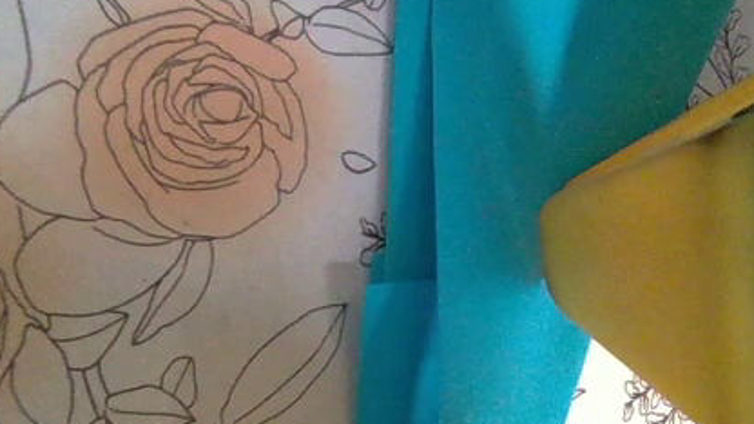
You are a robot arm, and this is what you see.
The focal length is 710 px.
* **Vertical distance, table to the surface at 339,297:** 0.00 m.
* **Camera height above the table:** 0.08 m.
